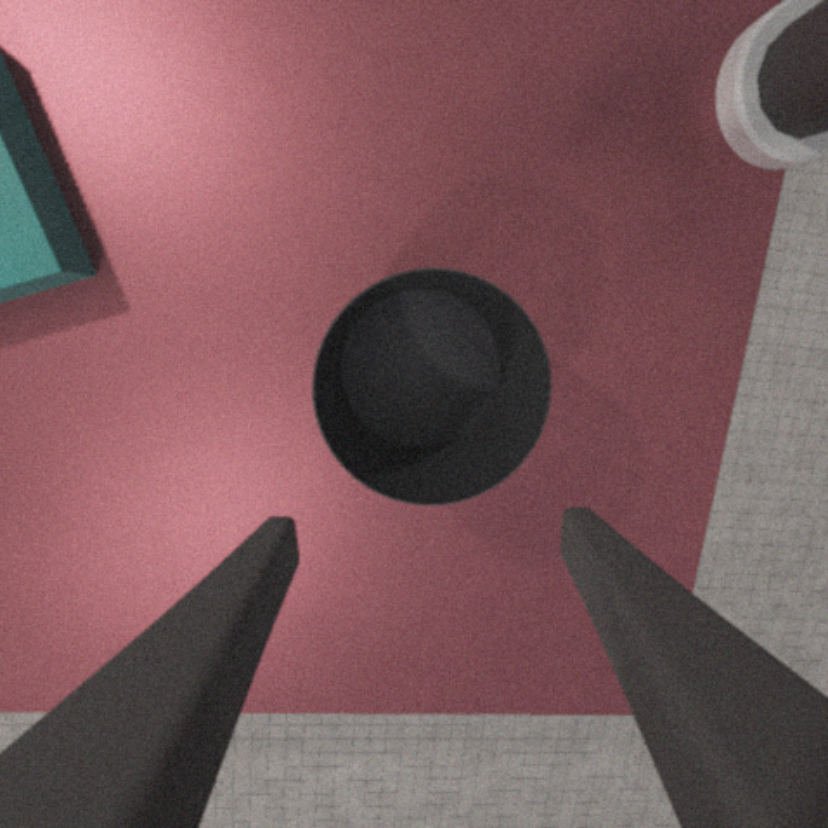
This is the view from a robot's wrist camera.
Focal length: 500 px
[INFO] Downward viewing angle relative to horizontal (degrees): 78
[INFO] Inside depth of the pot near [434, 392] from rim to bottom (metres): 0.086
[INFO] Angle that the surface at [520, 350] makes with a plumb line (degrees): 4
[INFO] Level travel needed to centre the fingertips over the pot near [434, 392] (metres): 0.018
